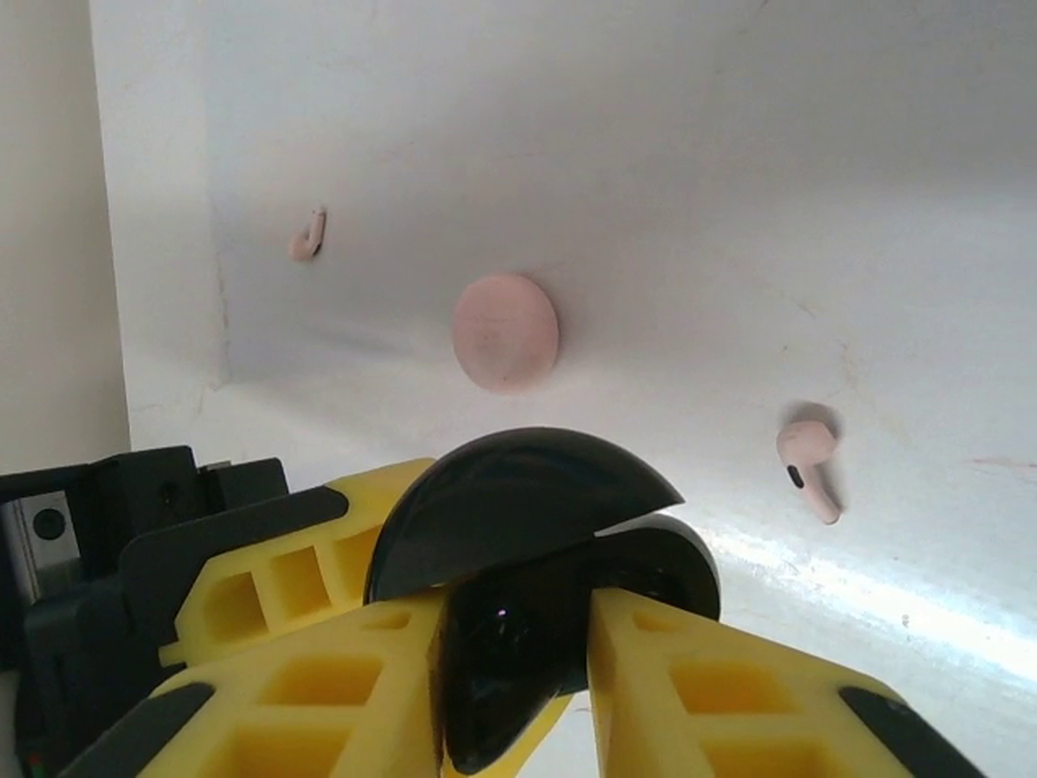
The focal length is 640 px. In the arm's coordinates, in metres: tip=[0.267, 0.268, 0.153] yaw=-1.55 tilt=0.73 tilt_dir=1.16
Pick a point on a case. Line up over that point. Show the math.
Case: at (657, 559)
Spot straight below the gripper: (524, 616)
Error right in the image ≈ 0.015 m
Error up in the image ≈ 0.010 m
Image right, in the arm's axes = (cos(yaw), sin(yaw)) = (cos(-1.55), sin(-1.55)) = (0.021, -1.000)
Image up, in the arm's axes = (-sin(yaw), cos(yaw)) = (1.000, 0.021)
Move = error right * image right + error up * image up = 0.015 * (0.021, -1.000) + 0.010 * (1.000, 0.021) = (0.010, -0.015) m
New position = tip + move = (0.267, 0.268) + (0.010, -0.015) = (0.277, 0.253) m
Length of the move = sqrt(0.010^2 + (-0.015)^2) = 0.018 m
Lined up already (within 0.02 m)? 0.018 < 0.02, so yes
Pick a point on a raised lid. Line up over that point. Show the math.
Raised lid: at (504, 488)
Spot straight below the gripper: (524, 616)
Error right in the image ≈ 0.002 m
Error up in the image ≈ 0.023 m
Image right, in the arm's axes = (cos(yaw), sin(yaw)) = (cos(-1.55), sin(-1.55)) = (0.021, -1.000)
Image up, in the arm's axes = (-sin(yaw), cos(yaw)) = (1.000, 0.021)
Move = error right * image right + error up * image up = 0.002 * (0.021, -1.000) + 0.023 * (1.000, 0.021) = (0.023, -0.002) m
New position = tip + move = (0.267, 0.268) + (0.023, -0.002) = (0.290, 0.266) m
Length of the move = sqrt(0.023^2 + (-0.002)^2) = 0.023 m
Lined up already (within 0.02 m)? 0.023 >= 0.02, so no
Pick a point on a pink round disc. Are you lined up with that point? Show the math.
Pink round disc: at (506, 329)
Spot straight below the gripper: (524, 616)
Error right in the image ≈ -0.107 m
Error up in the image ≈ 0.027 m
Image right, in the arm's axes = (cos(yaw), sin(yaw)) = (cos(-1.55), sin(-1.55)) = (0.021, -1.000)
Image up, in the arm's axes = (-sin(yaw), cos(yaw)) = (1.000, 0.021)
Move = error right * image right + error up * image up = -0.107 * (0.021, -1.000) + 0.027 * (1.000, 0.021) = (0.025, 0.108) m
New position = tip + move = (0.267, 0.268) + (0.025, 0.108) = (0.292, 0.376) m
Length of the move = sqrt(0.025^2 + 0.108^2) = 0.111 m
Lined up (within 0.02 m)? 0.111 >= 0.02, so no
